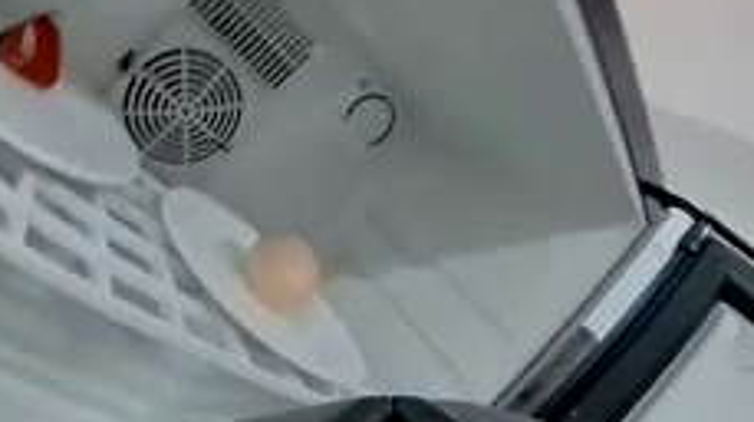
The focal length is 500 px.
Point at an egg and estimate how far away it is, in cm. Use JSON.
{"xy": [278, 271], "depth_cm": 26.3}
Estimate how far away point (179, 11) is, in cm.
29.4
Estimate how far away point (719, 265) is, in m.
0.243
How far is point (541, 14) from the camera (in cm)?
18.8
